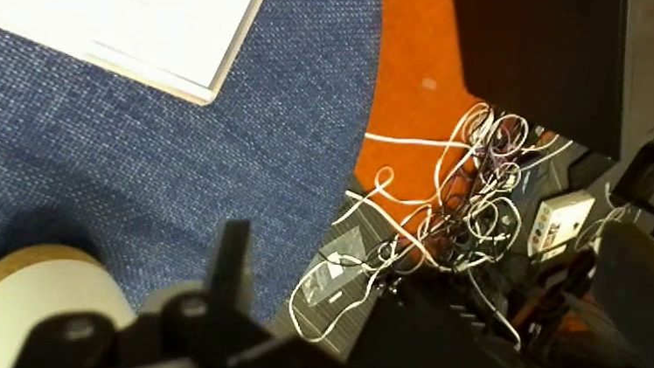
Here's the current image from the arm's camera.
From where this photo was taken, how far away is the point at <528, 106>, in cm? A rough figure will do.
142 centimetres
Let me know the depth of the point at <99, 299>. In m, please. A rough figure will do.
0.33 metres
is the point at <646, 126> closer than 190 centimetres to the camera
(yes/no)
yes
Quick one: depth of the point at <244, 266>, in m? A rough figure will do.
0.13 metres
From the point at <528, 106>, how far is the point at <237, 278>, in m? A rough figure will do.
1.39 metres
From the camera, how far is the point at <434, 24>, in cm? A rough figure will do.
148 centimetres
